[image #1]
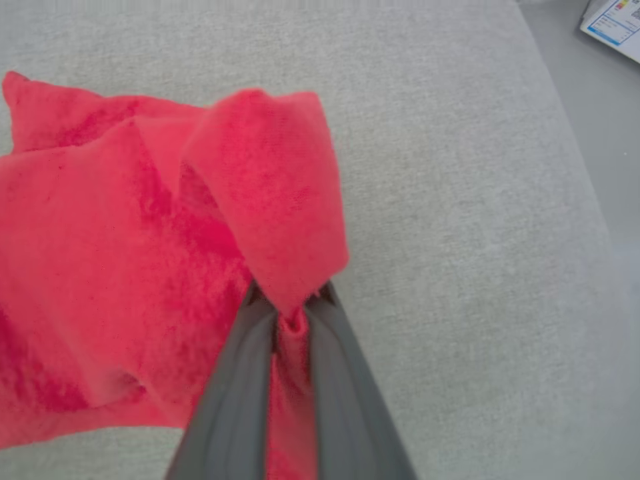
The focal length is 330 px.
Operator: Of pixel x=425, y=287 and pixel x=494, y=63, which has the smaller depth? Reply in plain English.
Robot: pixel x=425, y=287
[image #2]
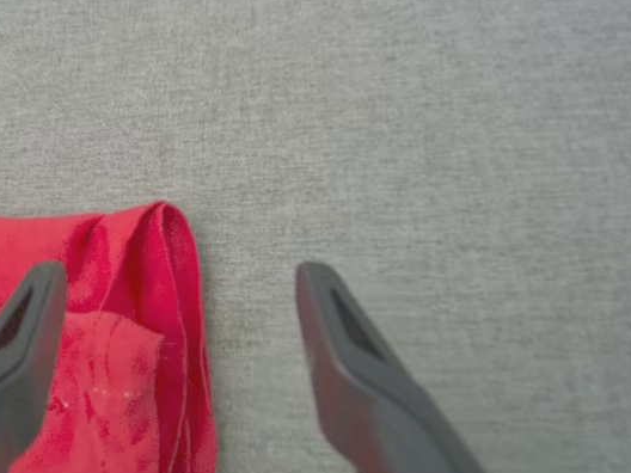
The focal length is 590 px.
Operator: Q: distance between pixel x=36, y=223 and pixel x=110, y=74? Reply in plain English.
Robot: Approximately 2.7 inches.
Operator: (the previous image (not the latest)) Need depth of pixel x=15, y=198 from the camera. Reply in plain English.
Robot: About 5.1 inches.
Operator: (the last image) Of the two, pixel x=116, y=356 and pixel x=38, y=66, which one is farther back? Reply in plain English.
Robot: Pixel x=38, y=66, by depth.
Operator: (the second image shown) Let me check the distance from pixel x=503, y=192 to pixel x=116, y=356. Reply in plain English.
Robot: I'd say 4.7 inches.
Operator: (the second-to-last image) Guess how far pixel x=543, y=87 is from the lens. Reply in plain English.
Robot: Close to 8.9 inches.
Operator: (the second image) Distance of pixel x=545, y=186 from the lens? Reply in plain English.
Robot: That's 7.3 inches.
